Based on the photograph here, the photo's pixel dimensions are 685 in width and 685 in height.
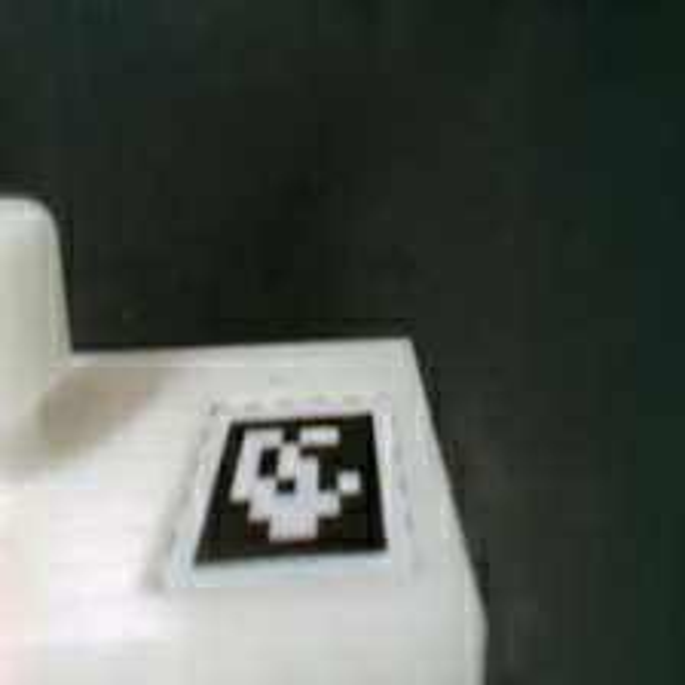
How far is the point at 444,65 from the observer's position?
0.402ft

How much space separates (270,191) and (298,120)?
0.041ft

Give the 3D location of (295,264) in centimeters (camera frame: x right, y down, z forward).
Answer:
(-1.4, -1.1, 13.1)

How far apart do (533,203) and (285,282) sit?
0.068m

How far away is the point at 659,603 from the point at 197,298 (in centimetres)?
15.1

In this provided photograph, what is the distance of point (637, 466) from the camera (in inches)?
5.67

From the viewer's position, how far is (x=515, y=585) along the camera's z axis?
150mm

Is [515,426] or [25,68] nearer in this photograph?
[25,68]

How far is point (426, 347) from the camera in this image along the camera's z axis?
136 mm

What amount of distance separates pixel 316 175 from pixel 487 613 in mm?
93

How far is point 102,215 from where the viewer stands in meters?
0.126

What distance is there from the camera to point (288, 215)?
12.8cm

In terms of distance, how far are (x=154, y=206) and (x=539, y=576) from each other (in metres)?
0.128

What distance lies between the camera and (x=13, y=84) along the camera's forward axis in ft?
0.393

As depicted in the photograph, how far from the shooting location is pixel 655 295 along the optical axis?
135 mm

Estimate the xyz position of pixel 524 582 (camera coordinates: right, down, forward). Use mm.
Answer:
(55, 43, 150)

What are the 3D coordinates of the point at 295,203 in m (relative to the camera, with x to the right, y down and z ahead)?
(-0.014, -0.020, 0.128)

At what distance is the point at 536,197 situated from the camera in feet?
0.423

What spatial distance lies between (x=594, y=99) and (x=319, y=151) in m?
0.071
